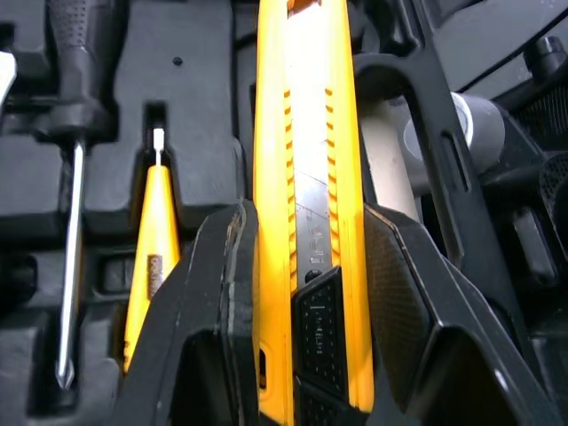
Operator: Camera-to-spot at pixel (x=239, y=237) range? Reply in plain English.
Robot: 7.8cm or so.
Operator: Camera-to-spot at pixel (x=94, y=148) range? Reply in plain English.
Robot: 11.8cm or so.
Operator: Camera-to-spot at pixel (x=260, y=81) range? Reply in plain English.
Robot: 10.8cm or so.
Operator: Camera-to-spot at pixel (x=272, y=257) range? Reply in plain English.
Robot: 9.2cm or so.
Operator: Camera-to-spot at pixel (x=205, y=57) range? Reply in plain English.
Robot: 13.3cm or so.
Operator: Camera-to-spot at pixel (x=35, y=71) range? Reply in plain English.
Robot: 12.7cm or so.
